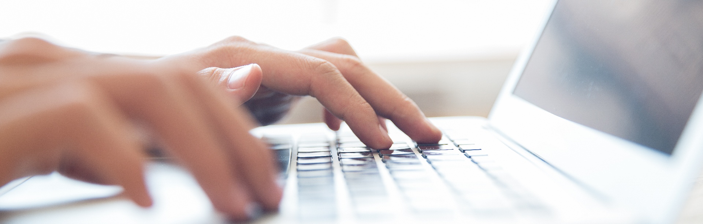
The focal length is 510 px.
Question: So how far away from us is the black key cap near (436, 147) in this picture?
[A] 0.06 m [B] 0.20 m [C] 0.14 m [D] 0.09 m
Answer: B

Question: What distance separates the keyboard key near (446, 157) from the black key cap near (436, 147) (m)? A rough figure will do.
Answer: 0.02 m

